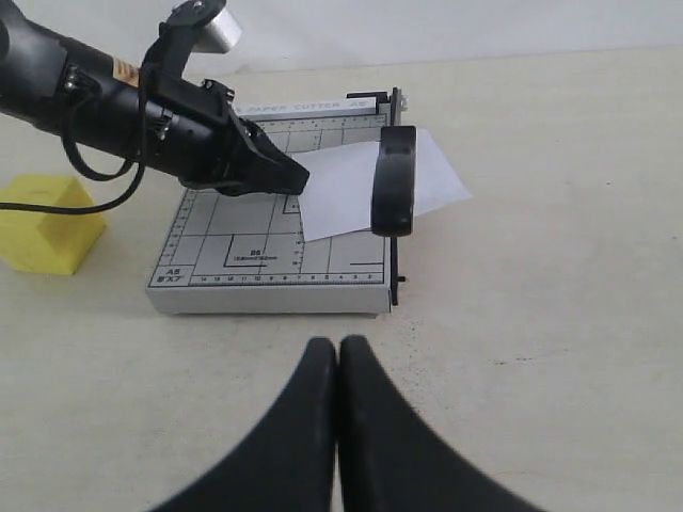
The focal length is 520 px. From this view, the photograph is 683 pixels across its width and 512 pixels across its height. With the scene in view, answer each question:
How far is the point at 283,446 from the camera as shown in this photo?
2.92 inches

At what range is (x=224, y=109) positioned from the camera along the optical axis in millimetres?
361

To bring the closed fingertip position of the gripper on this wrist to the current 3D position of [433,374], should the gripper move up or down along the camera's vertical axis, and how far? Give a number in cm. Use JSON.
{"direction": "down", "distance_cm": 6.2}

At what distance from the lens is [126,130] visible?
0.325 m

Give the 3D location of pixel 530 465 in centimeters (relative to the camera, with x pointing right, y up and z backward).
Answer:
(11.0, -13.4, -30.5)

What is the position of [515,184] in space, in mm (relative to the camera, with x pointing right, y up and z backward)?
(156, 43, -467)

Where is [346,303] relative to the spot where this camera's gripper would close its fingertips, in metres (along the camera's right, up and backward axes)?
(0.005, -0.019, -0.256)

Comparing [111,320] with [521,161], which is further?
[521,161]

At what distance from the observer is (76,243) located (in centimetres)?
44.8

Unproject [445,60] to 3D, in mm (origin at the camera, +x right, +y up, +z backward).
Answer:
(125, 204, -624)

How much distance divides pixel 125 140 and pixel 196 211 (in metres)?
0.115

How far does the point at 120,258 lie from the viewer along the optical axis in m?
0.460

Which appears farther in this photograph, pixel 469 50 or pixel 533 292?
pixel 469 50

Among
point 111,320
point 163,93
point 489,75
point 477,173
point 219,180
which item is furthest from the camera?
point 489,75

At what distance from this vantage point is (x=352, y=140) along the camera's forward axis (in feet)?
1.561

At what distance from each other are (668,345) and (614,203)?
0.134 m

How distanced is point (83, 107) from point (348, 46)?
0.382 m

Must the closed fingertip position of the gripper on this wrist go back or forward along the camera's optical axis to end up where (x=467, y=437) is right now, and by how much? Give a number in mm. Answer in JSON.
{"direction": "forward", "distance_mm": 199}

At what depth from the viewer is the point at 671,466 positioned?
0.968 ft

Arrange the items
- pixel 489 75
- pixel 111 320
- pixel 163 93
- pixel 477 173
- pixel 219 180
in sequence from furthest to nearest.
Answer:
pixel 489 75, pixel 477 173, pixel 111 320, pixel 219 180, pixel 163 93

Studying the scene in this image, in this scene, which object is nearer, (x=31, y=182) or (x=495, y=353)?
(x=495, y=353)

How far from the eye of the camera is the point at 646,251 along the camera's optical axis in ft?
1.312

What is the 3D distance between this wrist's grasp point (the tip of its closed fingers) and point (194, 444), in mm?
257

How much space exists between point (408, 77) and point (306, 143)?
195mm

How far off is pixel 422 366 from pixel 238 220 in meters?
0.182

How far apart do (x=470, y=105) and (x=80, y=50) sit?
0.383 meters

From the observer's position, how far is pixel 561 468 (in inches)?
11.87
